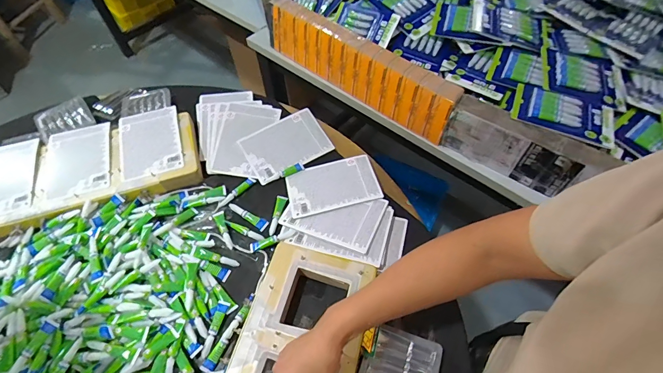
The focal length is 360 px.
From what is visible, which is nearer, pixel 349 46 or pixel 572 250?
pixel 572 250

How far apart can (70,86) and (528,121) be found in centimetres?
244.5

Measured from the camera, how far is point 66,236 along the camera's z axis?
0.610 m

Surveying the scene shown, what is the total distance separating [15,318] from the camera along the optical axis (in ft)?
1.662

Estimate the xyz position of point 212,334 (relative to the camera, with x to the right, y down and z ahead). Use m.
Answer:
(-0.179, 0.223, 0.536)

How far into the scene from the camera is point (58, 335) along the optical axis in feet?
1.679

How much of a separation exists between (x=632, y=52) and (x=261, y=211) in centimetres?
82.9

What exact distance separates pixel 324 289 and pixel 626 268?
41.9 cm

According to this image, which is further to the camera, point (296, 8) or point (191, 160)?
point (296, 8)

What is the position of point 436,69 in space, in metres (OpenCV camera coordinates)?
(0.226, -0.252, 0.765)

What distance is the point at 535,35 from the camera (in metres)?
0.764

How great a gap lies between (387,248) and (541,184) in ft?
1.024

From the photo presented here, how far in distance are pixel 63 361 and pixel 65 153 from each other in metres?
0.399

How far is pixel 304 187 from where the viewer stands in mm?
677

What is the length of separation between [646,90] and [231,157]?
0.812 meters

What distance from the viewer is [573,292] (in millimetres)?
288

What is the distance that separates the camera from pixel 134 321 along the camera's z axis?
520 mm

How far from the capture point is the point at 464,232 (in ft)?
1.350

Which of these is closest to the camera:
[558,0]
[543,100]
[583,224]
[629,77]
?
[583,224]

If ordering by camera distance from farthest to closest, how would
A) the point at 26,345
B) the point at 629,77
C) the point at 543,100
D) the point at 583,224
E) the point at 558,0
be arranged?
the point at 558,0 → the point at 629,77 → the point at 543,100 → the point at 26,345 → the point at 583,224

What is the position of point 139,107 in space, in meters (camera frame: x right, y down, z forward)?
(-0.431, -0.176, 0.796)

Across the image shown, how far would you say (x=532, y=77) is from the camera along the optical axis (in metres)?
0.691

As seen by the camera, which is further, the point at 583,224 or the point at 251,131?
the point at 251,131
